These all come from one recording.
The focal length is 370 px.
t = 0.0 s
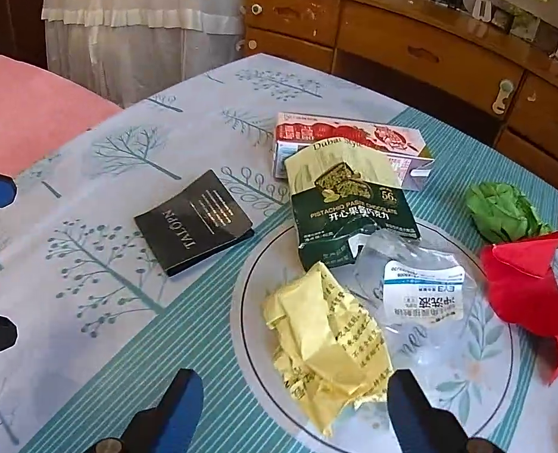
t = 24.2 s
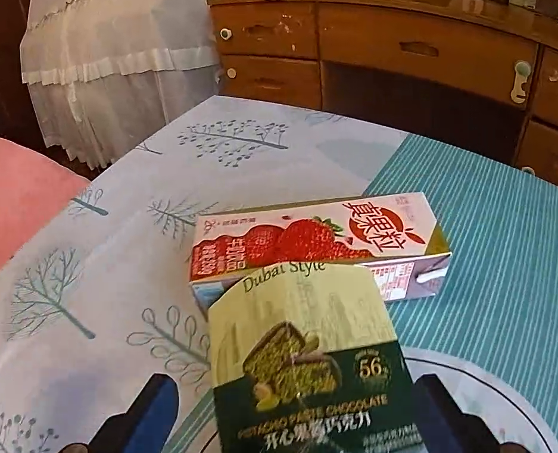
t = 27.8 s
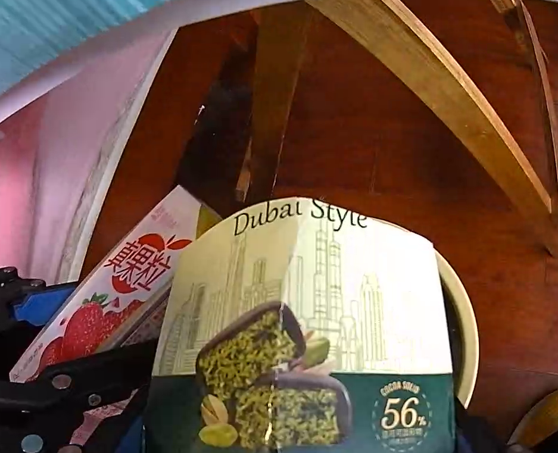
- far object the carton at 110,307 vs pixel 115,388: the carton at 110,307
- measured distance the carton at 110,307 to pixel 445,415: 13cm
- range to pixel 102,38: 11cm
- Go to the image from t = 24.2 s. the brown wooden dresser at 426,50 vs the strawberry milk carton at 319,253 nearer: the strawberry milk carton
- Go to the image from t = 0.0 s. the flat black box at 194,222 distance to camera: 26cm
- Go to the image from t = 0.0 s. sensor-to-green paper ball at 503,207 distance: 27cm
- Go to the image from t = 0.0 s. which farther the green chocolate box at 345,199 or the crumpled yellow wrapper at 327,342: the green chocolate box
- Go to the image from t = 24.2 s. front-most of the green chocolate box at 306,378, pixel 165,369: the green chocolate box at 306,378
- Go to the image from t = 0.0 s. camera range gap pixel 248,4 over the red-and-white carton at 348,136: 72cm
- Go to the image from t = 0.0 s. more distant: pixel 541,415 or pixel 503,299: pixel 503,299
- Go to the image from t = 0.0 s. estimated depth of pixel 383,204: 25cm
